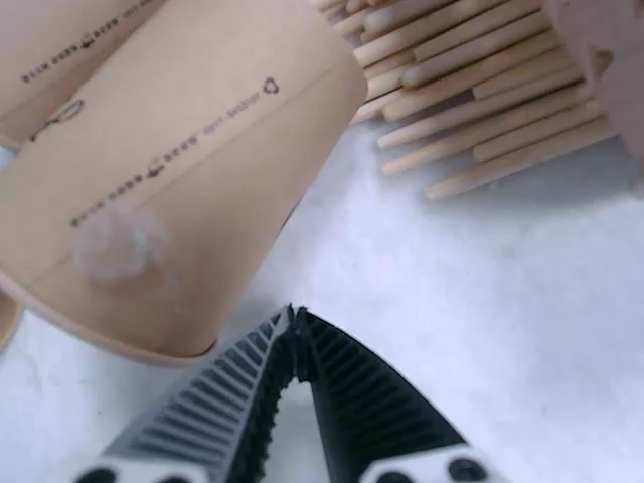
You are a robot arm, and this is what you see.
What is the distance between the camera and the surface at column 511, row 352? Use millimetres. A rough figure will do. About 128 mm.
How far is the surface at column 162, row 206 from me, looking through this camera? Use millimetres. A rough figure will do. About 100 mm.
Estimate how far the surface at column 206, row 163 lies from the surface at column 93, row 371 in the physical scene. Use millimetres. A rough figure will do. About 117 mm.
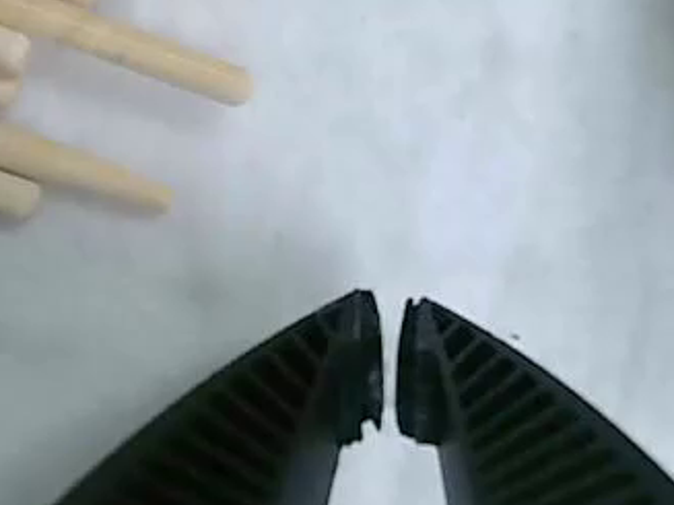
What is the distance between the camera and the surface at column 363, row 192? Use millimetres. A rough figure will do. About 151 mm.
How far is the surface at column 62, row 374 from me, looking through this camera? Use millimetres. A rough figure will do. About 143 mm.
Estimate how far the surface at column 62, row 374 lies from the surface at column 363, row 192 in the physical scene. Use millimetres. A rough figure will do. About 52 mm.
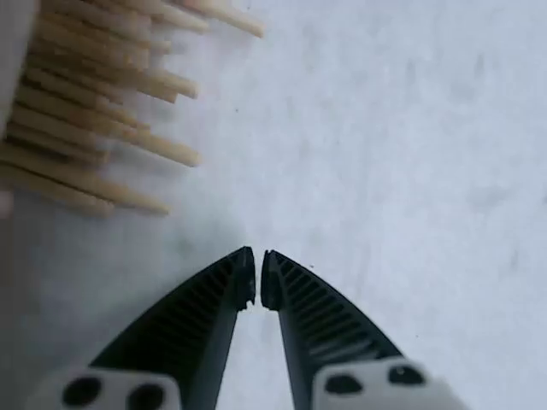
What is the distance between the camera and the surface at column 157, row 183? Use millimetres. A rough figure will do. About 142 mm.
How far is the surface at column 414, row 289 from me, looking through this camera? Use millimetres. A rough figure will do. About 171 mm.
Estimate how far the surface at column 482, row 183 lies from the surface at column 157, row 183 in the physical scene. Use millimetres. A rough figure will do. About 147 mm.
